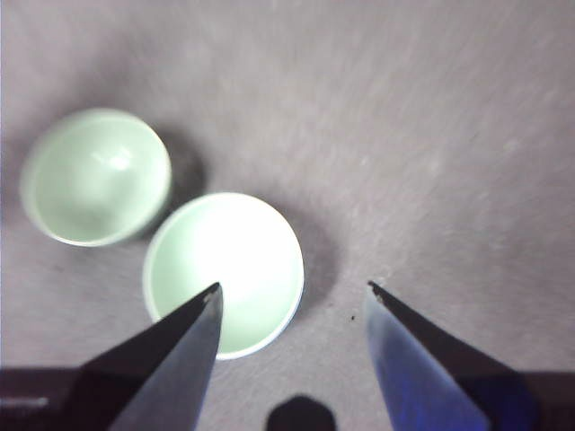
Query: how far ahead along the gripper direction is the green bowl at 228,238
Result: 25.8cm.
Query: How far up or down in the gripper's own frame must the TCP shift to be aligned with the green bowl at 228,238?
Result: 9.9cm down.
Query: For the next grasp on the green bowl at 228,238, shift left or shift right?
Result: Left.
